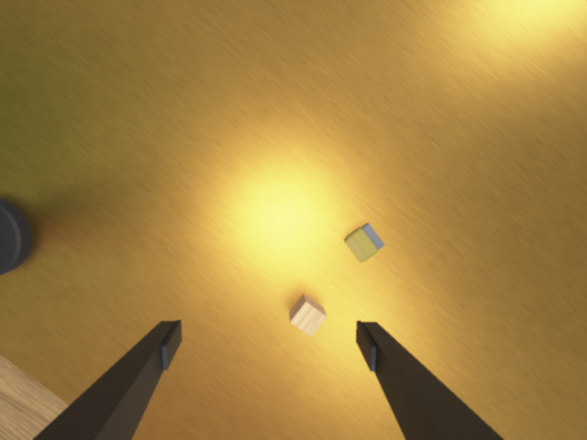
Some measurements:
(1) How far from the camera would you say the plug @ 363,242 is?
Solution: 390 millimetres.
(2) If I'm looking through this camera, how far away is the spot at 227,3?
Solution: 361 millimetres.
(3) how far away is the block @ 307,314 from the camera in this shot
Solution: 376 millimetres.
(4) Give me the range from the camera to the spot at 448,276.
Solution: 410 millimetres.
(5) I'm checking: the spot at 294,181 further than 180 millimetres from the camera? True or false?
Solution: True.
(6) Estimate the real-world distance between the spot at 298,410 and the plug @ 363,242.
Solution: 215 millimetres.
